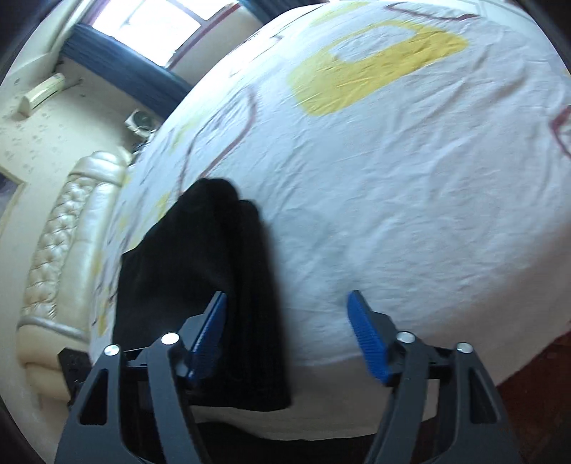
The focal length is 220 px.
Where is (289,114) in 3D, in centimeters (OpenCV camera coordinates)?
(0.1, -14.8, 23.1)

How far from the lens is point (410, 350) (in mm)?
63

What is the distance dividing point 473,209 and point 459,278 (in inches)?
1.59

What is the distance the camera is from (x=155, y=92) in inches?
78.92

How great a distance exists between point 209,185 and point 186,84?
308.6 centimetres

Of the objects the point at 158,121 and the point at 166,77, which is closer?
the point at 166,77

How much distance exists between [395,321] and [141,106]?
134.19 inches

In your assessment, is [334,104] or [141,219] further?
[141,219]

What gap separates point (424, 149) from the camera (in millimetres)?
118

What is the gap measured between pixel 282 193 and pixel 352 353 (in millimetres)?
135

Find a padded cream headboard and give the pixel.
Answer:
[60, 243]

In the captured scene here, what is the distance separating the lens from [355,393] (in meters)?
0.097

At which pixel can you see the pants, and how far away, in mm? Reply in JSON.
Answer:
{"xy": [213, 271], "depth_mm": 154}

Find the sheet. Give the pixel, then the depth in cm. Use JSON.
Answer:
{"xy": [410, 199], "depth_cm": 11.6}

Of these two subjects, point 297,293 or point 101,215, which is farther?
point 101,215

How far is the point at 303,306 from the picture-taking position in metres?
0.135

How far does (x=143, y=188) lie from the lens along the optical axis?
0.661m

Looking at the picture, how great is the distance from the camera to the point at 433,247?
0.325 feet

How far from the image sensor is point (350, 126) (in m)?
0.165

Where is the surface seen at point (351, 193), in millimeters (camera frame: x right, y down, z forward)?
(43, -31, 143)
